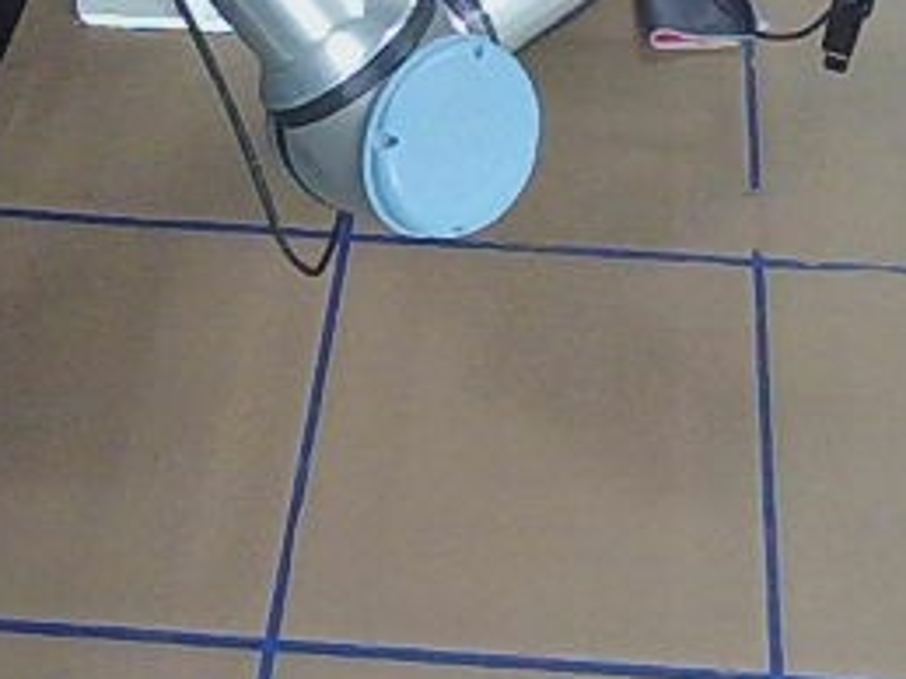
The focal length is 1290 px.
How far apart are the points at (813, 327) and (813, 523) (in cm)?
19.8
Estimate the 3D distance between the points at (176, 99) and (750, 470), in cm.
70.6
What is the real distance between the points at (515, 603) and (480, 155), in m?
0.450
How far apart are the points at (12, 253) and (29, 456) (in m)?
0.226
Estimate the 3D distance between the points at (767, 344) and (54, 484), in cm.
64.2
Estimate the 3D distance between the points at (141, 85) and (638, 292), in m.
0.578
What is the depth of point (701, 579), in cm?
105.7
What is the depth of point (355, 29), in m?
0.703
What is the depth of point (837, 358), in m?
1.181
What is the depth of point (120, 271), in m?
1.233
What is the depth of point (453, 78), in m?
0.711
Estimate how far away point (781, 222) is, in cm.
126.8
